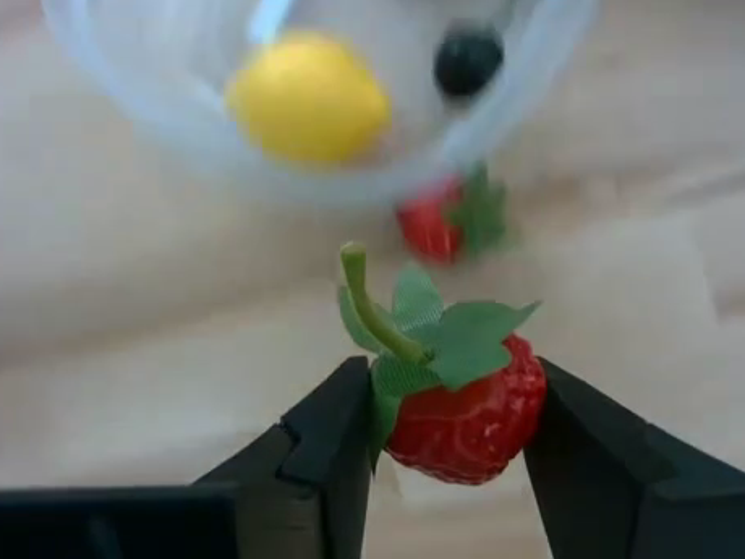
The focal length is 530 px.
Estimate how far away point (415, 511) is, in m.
0.221
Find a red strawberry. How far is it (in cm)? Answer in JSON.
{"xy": [462, 431], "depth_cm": 9.1}
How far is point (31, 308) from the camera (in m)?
0.242
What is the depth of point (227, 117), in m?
0.202
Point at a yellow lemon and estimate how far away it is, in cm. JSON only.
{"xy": [306, 99], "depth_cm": 17.7}
